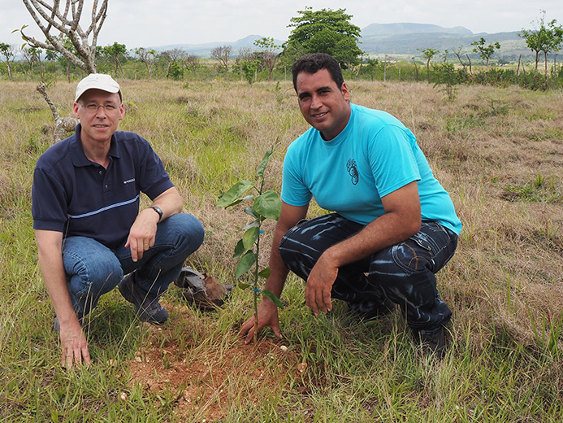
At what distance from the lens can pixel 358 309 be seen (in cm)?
242

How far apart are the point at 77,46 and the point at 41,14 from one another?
60cm

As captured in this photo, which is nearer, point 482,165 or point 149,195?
point 149,195

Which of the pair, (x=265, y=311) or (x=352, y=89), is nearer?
(x=265, y=311)

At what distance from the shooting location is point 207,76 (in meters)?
24.5

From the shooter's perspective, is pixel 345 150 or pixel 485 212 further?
pixel 485 212

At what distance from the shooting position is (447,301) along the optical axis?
2465 millimetres

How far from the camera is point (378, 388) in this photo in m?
1.83

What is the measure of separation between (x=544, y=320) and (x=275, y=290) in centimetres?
113

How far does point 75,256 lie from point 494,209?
3.19 m

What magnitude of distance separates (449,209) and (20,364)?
1.98 metres

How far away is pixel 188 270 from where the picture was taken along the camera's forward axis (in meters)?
2.61

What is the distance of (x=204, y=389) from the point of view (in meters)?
1.82

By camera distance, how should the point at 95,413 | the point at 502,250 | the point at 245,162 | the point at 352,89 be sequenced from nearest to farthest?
the point at 95,413 → the point at 502,250 → the point at 245,162 → the point at 352,89

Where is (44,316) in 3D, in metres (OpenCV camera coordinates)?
(-1.15, 0.51, 2.20)

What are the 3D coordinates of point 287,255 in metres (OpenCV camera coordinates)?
(0.02, 0.21, 2.19)

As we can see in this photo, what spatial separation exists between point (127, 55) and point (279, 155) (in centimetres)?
3059

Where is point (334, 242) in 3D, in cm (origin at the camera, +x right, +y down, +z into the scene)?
(25, 15, 224)

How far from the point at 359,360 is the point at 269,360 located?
38 cm

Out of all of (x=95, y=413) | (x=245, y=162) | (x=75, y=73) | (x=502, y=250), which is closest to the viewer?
(x=95, y=413)

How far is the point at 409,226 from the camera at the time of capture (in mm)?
1905

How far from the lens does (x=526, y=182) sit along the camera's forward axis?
16.0 ft

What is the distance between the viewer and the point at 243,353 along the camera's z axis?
2.05 metres
